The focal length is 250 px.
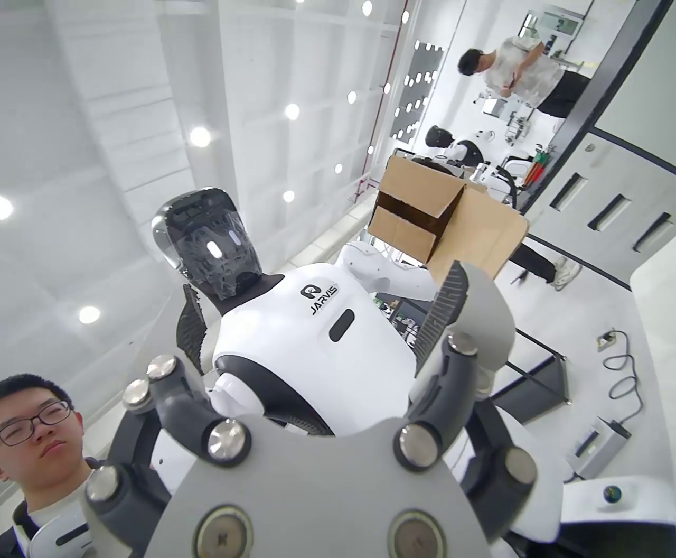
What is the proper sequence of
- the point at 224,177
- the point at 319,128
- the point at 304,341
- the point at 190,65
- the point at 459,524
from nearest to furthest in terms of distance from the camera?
the point at 459,524
the point at 304,341
the point at 190,65
the point at 224,177
the point at 319,128

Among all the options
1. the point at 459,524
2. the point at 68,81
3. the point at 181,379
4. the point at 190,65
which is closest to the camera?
the point at 459,524

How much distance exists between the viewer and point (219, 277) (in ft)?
1.599

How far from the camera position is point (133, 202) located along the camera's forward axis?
333.2 cm

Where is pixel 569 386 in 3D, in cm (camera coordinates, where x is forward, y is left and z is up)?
(140.0, -139.2, -65.5)

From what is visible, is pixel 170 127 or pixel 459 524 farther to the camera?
pixel 170 127

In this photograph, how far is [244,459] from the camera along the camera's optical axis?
0.178 ft

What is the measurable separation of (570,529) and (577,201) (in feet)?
3.081

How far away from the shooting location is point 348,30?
4487 mm

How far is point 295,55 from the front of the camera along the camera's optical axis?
3.979m

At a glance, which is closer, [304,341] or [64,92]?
[304,341]

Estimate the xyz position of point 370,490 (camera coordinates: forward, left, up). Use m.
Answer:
(0.050, -0.008, -0.043)

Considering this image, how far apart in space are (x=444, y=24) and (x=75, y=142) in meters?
6.785

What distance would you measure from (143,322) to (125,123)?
10.002ft

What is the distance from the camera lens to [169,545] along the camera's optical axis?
0.043 metres

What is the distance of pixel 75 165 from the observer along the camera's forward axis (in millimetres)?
2661

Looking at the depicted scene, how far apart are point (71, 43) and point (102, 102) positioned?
585mm

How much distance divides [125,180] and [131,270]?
133.0 cm

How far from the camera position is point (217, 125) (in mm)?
3671

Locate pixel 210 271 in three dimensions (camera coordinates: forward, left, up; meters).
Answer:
(0.479, 0.228, 0.003)

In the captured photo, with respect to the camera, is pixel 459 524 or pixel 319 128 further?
pixel 319 128

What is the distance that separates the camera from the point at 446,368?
77mm

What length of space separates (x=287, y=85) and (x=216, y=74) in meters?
1.291
